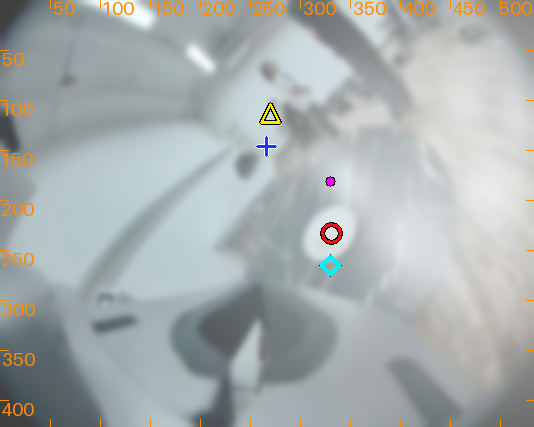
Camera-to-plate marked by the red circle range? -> Approximately 0.329 m
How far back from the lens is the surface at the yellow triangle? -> Approximately 3.497 m
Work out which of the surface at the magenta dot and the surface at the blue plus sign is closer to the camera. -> The surface at the magenta dot
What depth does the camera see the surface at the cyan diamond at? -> Approximately 0.287 m
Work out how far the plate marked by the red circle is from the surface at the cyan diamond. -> Approximately 0.081 m
